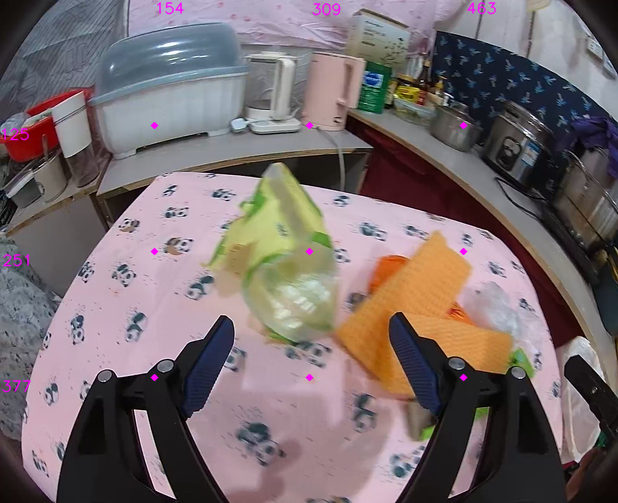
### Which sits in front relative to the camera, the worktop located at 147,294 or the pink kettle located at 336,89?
Of the worktop located at 147,294 and the pink kettle located at 336,89, the camera is closer to the worktop.

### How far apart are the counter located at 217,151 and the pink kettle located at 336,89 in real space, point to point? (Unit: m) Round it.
The distance of the counter located at 217,151 from the pink kettle located at 336,89 is about 0.37 metres.

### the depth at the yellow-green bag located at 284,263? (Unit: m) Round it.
In camera coordinates, the yellow-green bag located at 284,263 has a depth of 0.16 metres.

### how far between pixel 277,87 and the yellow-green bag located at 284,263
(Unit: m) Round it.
The yellow-green bag located at 284,263 lies at a distance from pixel 277,87 of about 0.52 metres.

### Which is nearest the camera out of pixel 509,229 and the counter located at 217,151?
Of pixel 509,229 and the counter located at 217,151, the camera is closer to pixel 509,229.

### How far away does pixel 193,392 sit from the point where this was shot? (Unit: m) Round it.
As far as I can tell, pixel 193,392 is 0.06 metres from the camera.

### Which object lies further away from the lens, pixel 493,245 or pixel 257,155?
In this photo, of pixel 493,245 and pixel 257,155, the more distant one is pixel 257,155.

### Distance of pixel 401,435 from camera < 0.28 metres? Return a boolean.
true

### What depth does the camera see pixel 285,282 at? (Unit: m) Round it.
The z-distance from the camera to pixel 285,282 is 0.17 metres.

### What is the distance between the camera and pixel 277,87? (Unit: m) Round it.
Relative to the camera, pixel 277,87 sits at a depth of 0.48 metres.

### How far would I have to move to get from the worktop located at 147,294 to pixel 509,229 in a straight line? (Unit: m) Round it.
Going straight from the worktop located at 147,294 to pixel 509,229 covers 0.60 metres.

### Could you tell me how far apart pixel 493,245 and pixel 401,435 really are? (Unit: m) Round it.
The distance of pixel 493,245 from pixel 401,435 is about 0.35 metres.

